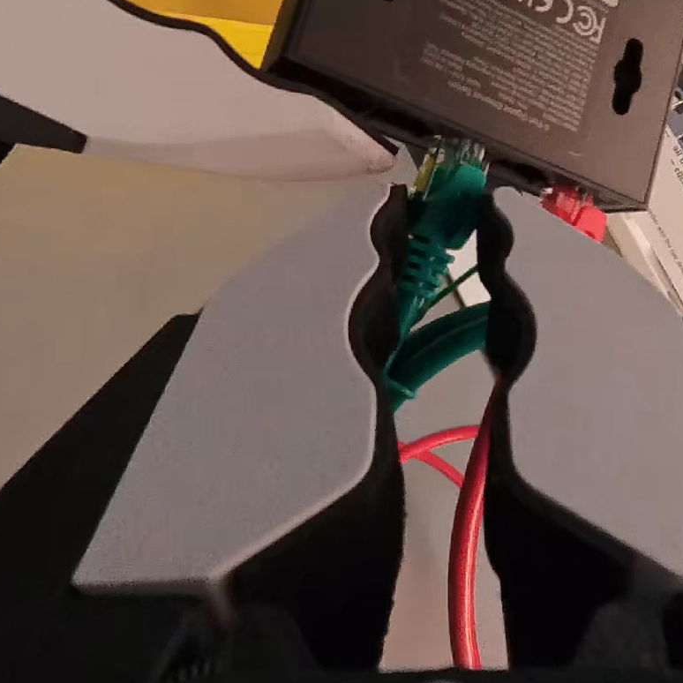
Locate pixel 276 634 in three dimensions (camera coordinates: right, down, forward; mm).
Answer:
(-4, 23, 65)

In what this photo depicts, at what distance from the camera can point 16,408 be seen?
318 millimetres

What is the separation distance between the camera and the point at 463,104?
4.97 inches

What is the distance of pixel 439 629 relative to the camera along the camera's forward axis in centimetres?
39.0

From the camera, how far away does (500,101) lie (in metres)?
0.13

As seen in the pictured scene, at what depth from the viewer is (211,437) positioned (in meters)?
0.08

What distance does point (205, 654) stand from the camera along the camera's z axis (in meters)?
0.07

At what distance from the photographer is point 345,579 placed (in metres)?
0.08

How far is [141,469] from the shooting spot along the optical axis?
8.1 centimetres

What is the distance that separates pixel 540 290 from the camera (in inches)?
3.79

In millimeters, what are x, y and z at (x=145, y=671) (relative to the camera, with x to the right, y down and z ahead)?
(-15, 25, 65)

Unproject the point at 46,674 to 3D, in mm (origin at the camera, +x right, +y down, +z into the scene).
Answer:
(-22, 25, 66)
